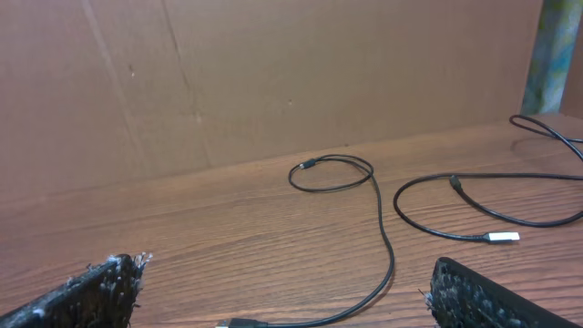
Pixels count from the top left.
How far must you still advance to be level with the small plug at (495, 237)? (in cm) No need to be exact. Return JSON. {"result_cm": 19}
How far must I translate sideways so my jaws align with the small plug at (495, 237)? (in cm) No need to be exact. Return JSON. Positive means left. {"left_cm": -23}
